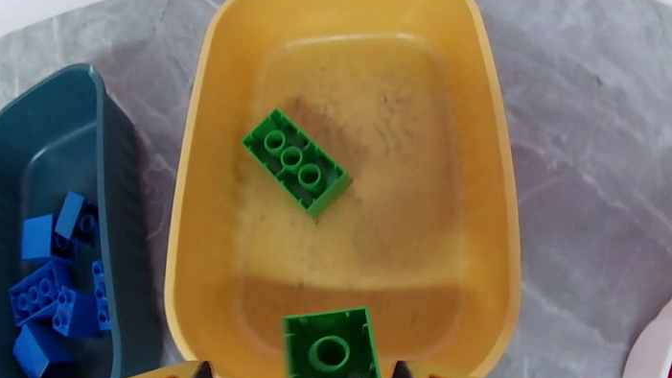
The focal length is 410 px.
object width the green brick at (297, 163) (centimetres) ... 3.0
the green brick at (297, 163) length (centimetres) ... 6.5
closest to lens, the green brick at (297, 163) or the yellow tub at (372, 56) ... green brick
